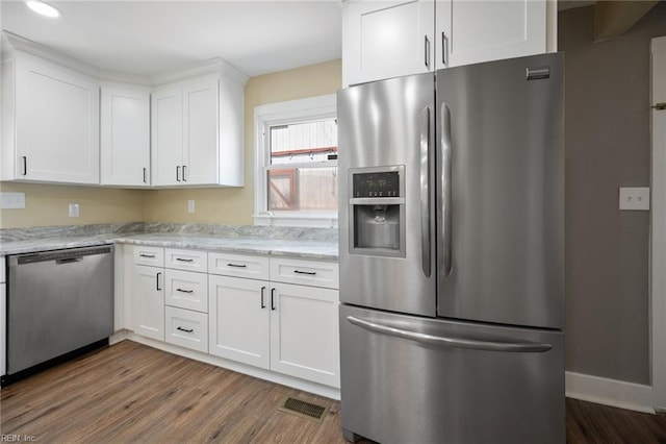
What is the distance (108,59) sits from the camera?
8.53 ft

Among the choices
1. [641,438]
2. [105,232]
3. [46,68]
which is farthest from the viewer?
[105,232]

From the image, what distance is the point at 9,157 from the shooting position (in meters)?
2.31

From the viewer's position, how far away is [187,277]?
2379mm

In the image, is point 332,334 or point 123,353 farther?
point 123,353

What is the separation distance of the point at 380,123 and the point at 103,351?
287 centimetres

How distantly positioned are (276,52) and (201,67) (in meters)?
0.73

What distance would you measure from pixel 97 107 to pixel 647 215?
4249 mm

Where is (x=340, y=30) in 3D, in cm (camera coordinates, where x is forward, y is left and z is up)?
(216, -6, 136)

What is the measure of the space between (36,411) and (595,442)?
3130 millimetres

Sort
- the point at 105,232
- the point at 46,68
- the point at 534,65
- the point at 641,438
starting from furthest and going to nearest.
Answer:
the point at 105,232 → the point at 46,68 → the point at 641,438 → the point at 534,65

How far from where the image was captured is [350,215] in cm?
155

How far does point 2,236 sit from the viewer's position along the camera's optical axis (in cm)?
243

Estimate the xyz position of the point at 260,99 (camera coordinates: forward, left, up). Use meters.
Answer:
(2.87, 0.68, 1.16)

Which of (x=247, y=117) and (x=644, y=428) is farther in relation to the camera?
(x=247, y=117)

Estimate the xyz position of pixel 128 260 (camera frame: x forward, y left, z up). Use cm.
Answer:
(268, 180, -33)

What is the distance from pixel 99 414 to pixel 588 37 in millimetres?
3725

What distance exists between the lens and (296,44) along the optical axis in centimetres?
233

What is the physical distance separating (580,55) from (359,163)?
5.37 ft

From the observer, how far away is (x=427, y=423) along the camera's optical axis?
1396 millimetres

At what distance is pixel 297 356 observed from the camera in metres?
1.97

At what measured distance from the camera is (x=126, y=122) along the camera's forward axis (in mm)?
2887
